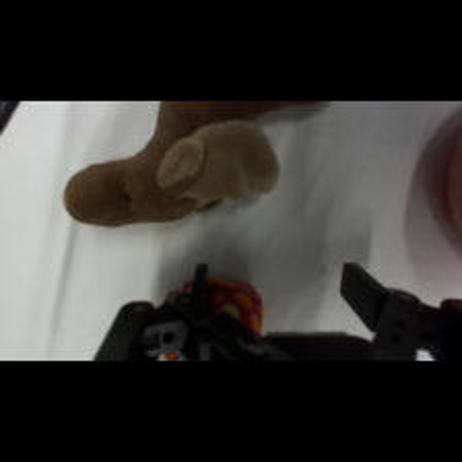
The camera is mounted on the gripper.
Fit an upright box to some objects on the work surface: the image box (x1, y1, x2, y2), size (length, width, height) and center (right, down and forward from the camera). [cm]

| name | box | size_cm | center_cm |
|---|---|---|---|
| brown plush moose | [64, 101, 318, 227] | [13.3, 5.8, 6.0] | [-2.3, -3.9, 14.4] |

